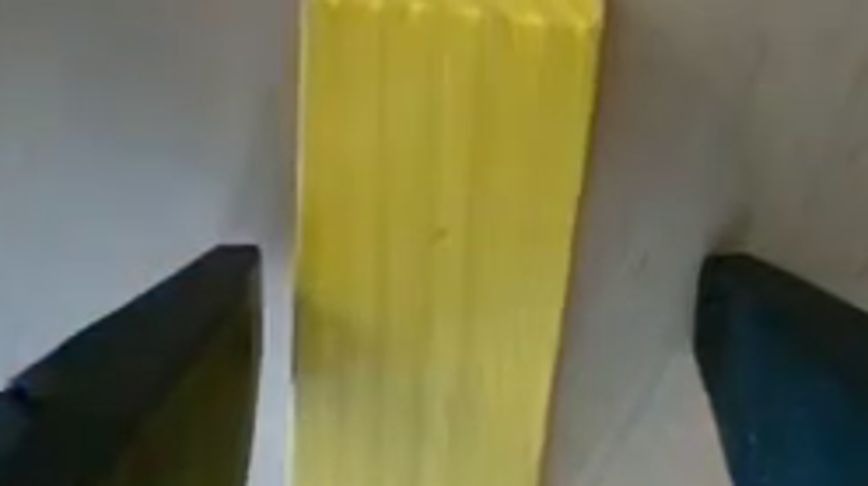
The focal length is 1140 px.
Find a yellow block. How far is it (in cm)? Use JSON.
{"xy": [446, 43], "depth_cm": 8.6}
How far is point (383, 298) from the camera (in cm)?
9.8
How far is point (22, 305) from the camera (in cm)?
11.8
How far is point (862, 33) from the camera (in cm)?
9.2
